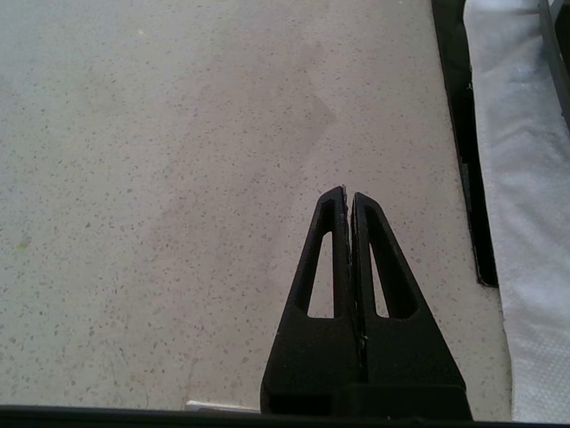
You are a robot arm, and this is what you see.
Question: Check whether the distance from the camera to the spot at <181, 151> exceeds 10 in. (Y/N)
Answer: Y.

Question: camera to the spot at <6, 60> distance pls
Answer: Close to 45.1 cm.

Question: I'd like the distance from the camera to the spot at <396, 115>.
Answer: Its depth is about 40.2 cm.

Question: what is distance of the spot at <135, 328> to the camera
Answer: Around 29.0 cm.

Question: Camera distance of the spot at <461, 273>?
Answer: The spot at <461, 273> sits about 30.5 cm away.

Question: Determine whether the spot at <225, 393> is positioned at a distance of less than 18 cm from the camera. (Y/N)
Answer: N.

